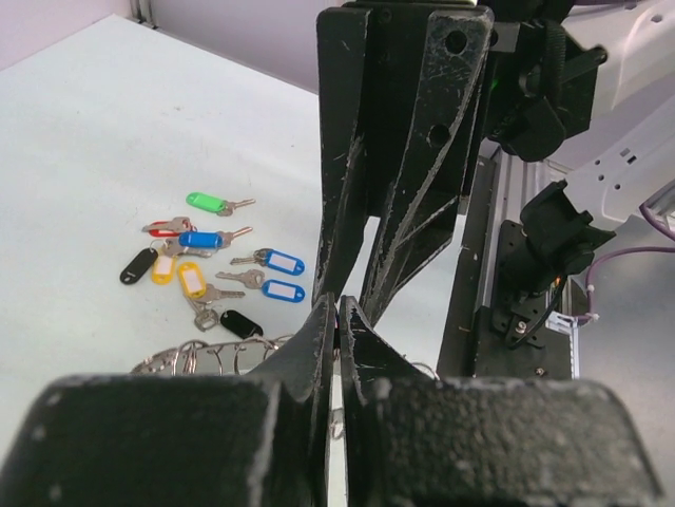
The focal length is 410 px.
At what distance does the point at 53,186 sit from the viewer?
0.48 metres

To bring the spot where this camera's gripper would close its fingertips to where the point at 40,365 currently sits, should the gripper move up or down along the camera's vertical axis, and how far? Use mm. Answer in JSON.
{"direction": "down", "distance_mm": 80}

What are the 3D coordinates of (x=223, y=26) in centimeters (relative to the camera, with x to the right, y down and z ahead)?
(-21.8, -42.2, 75.2)

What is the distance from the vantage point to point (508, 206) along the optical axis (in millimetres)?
643

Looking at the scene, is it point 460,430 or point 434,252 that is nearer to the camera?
point 460,430

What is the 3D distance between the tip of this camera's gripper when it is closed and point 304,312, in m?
0.31

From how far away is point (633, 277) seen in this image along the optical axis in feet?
2.00

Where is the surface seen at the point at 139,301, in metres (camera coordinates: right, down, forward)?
(-0.207, 0.046, 0.421)

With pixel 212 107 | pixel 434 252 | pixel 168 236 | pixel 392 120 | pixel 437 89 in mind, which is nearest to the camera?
pixel 437 89

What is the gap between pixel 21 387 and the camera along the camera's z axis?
13.84 inches

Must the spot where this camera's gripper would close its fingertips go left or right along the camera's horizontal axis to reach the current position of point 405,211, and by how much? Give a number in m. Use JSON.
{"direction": "right", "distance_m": 0.026}

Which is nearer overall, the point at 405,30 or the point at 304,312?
the point at 405,30

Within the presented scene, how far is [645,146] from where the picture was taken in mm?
382

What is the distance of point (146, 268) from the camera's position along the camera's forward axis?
43.9 cm

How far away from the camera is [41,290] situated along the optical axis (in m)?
0.41

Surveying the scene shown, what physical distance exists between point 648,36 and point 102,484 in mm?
341

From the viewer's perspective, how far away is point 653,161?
377 mm

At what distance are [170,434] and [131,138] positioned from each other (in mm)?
612

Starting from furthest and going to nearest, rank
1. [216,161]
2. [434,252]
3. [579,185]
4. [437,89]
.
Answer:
[216,161] > [579,185] > [434,252] > [437,89]

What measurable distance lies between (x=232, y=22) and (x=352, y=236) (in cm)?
72.7

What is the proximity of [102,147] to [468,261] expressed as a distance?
0.51 m

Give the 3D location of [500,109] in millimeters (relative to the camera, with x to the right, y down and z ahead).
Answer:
(96, -89, 247)

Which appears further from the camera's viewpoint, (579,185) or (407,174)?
(579,185)

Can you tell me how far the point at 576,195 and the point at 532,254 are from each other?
9.0 centimetres

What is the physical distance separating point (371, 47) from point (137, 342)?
1.163 feet

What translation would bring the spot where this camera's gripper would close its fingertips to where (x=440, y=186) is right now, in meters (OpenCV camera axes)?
(0.046, -0.049, 0.034)

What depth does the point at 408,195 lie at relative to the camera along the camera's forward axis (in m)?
0.16
